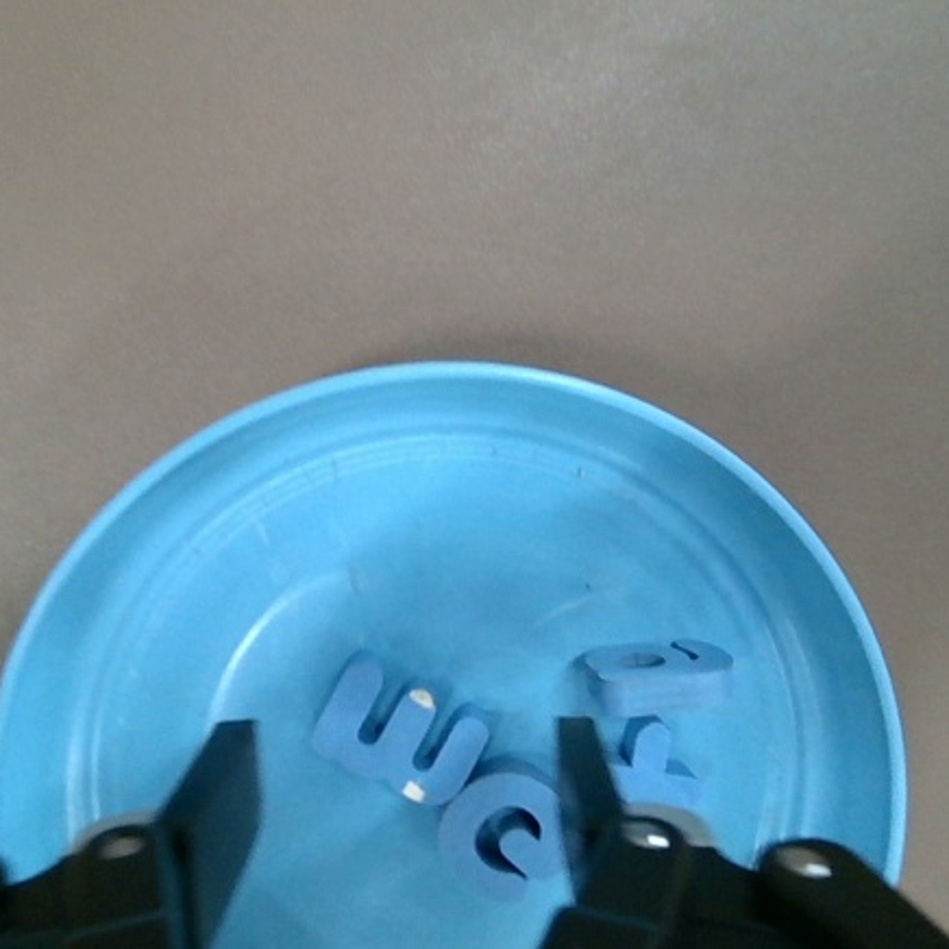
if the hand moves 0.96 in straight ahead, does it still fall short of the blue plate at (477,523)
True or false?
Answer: True.
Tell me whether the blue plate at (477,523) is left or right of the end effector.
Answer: right
